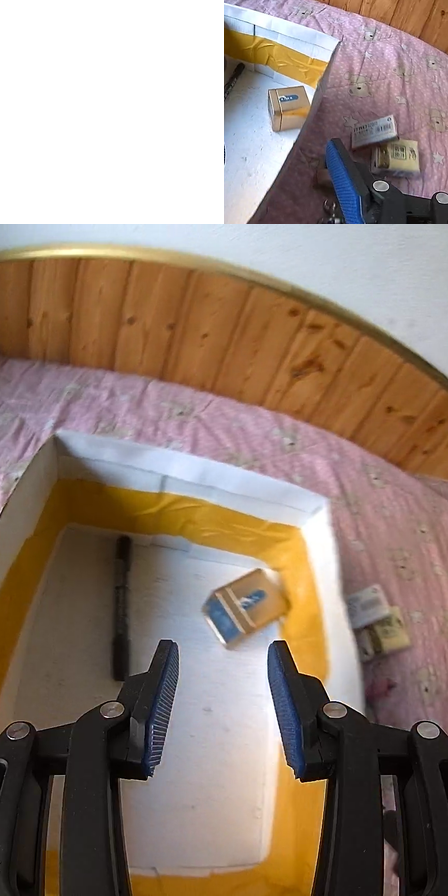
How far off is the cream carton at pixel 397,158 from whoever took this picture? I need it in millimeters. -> 314 mm, roughly.
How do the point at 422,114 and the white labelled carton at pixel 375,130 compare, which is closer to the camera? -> That would be the white labelled carton at pixel 375,130.
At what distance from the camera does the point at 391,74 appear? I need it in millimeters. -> The depth is 460 mm.
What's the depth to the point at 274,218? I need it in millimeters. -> It's roughly 245 mm from the lens.
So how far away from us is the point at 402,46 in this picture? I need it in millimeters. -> Maybe 535 mm.
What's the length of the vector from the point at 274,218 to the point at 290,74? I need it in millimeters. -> I get 214 mm.
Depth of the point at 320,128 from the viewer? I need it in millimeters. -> Its depth is about 339 mm.
